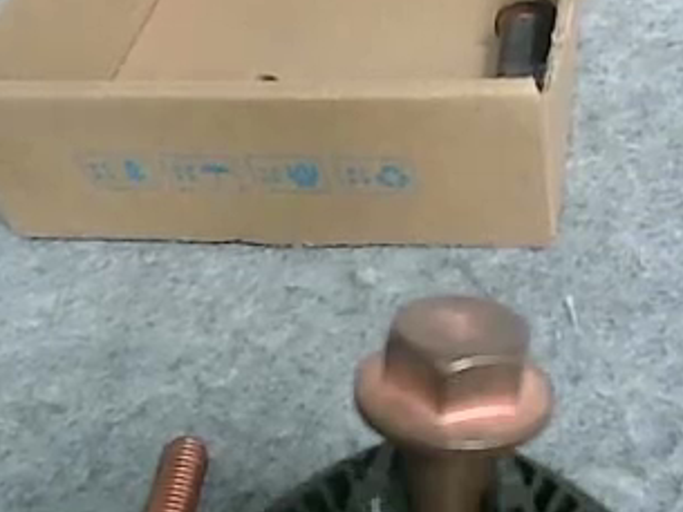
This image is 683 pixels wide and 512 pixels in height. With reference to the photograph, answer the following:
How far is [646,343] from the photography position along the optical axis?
0.748 feet

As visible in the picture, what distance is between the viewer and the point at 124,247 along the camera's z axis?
11.40 inches

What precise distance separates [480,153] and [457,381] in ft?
0.442

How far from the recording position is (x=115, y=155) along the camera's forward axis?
26.3 centimetres

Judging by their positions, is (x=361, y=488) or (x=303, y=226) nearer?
(x=361, y=488)

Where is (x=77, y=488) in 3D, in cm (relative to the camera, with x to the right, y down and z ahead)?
(-5.8, 5.2, 23.7)

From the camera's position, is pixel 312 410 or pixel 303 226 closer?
pixel 312 410

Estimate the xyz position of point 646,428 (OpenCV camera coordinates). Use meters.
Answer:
(0.066, 0.038, 0.212)

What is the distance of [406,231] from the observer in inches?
10.29

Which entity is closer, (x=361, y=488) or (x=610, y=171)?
(x=361, y=488)

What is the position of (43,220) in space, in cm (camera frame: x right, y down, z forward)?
(-7.9, -0.9, 29.0)

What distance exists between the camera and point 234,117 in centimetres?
24.4

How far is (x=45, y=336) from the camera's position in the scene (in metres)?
0.272

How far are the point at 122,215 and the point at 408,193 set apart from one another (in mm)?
80

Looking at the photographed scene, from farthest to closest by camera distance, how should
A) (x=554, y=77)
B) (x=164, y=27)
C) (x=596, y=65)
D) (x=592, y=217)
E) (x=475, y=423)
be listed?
1. (x=164, y=27)
2. (x=596, y=65)
3. (x=592, y=217)
4. (x=554, y=77)
5. (x=475, y=423)

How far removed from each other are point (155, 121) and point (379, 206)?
0.185 feet

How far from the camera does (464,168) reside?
0.240 m

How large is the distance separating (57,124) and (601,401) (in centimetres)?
14.6

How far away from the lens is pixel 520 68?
0.284m

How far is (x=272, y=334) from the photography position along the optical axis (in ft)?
0.839

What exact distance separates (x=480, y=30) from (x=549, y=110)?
10.1 cm

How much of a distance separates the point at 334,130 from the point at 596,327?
7.7 centimetres

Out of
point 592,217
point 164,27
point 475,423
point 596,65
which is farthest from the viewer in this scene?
point 164,27
